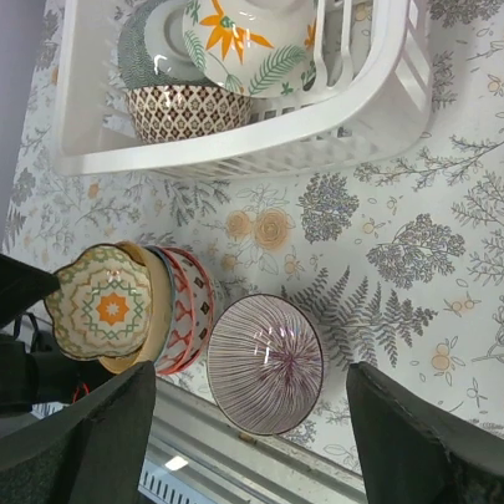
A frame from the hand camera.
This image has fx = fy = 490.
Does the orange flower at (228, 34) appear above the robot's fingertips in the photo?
Yes.
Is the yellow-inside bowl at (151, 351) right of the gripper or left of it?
Confirmed: left.
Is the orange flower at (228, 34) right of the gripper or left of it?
Confirmed: left.
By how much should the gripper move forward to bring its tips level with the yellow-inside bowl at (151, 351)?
Roughly 14.2 cm.
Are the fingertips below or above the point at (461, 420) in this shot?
The fingertips appear above the point at (461, 420) in the shot.
